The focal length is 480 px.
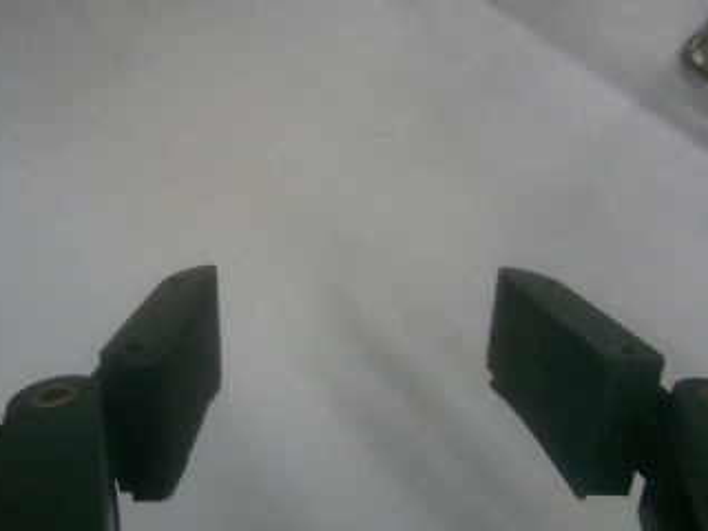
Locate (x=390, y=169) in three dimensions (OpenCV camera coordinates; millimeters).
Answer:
(13, -35, 178)

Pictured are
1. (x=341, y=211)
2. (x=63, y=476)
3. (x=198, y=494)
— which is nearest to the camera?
(x=63, y=476)

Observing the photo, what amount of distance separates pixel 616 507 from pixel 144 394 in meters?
0.144

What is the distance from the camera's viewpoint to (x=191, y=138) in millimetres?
182

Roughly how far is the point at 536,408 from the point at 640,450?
0.72 inches

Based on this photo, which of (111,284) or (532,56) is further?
(532,56)

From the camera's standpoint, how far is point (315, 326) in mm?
164

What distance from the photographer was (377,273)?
16.8 cm

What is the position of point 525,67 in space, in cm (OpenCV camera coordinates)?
(6.4, -7.5, 18.8)

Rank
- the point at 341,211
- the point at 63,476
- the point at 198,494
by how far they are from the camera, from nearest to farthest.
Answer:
the point at 63,476
the point at 198,494
the point at 341,211

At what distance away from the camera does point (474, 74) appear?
0.187 meters

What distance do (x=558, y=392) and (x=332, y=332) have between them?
9.2 cm

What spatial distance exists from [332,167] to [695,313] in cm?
12.9

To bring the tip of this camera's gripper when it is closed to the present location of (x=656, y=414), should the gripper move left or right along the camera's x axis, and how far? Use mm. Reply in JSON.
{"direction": "right", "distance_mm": 42}

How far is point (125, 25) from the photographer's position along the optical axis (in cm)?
19.6

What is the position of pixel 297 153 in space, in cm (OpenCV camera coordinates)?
(-2.1, -4.2, 18.0)

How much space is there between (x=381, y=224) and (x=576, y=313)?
0.318 feet

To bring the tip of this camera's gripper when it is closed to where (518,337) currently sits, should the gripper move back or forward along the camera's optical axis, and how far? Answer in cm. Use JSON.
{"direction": "back", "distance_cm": 2.1}

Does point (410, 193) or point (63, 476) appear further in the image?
point (410, 193)

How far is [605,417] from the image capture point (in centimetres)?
7.1

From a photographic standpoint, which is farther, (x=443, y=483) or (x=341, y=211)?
(x=341, y=211)

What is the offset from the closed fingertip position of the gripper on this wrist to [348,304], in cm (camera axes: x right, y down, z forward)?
(-0.1, 0.7, 5.3)

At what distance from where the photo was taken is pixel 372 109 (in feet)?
0.604

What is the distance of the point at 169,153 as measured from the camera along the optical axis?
0.593ft

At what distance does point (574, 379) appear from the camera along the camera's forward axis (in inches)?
3.02

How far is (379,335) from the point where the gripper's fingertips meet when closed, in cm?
5.4

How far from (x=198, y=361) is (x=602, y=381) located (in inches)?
2.49
